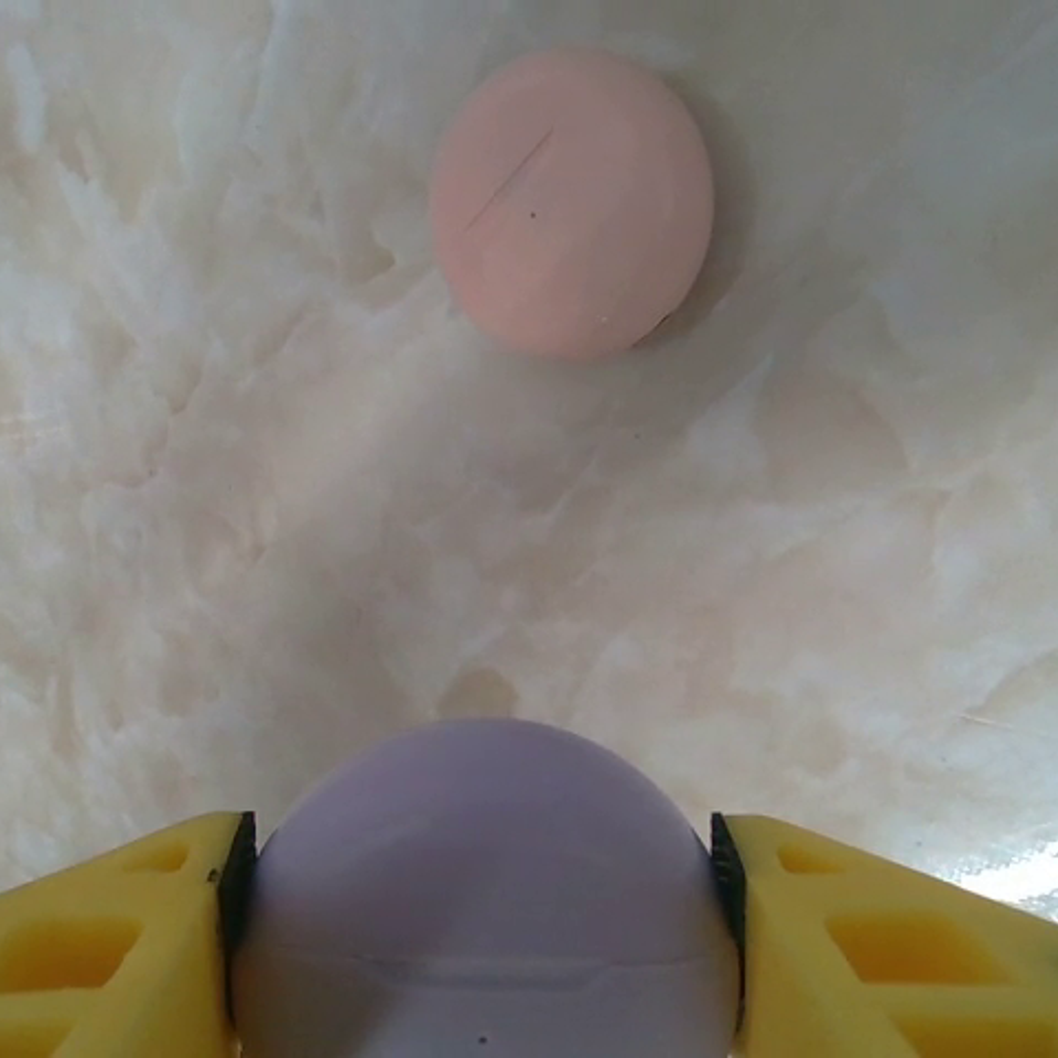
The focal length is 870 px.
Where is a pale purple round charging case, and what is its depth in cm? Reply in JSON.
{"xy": [488, 891], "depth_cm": 7.6}
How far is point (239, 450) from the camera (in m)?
0.224
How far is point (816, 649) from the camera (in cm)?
15.5
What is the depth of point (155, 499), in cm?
24.9
